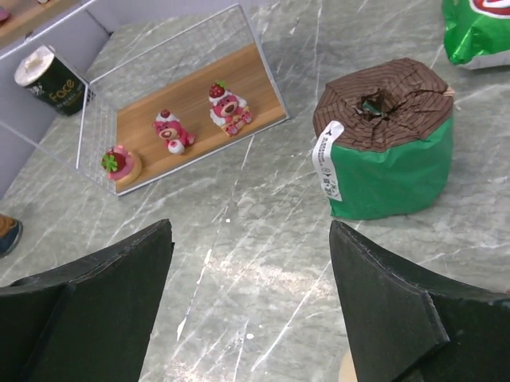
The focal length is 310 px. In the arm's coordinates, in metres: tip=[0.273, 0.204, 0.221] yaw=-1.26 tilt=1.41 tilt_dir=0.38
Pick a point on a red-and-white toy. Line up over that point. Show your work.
Red-and-white toy: at (167, 125)
Going straight down, the gripper lands at: (332, 303)
Gap right in the image ≈ -0.193 m
Gap up in the image ≈ 0.239 m
Image right, in the arm's axes = (cos(yaw), sin(yaw)) = (cos(-1.26), sin(-1.26)) = (0.306, -0.952)
Image up, in the arm's axes = (-sin(yaw), cos(yaw)) = (0.952, 0.306)
Move = gap right · image right + gap up · image up = -0.193 · (0.306, -0.952) + 0.239 · (0.952, 0.306) = (0.168, 0.257) m
Goal = tip + move = (0.273, 0.204) + (0.168, 0.257) = (0.441, 0.461) m
Distance to move = √(0.168² + 0.257²) = 0.307 m
Lined up before moving (within 0.02 m)? 0.307 ≥ 0.02, so no
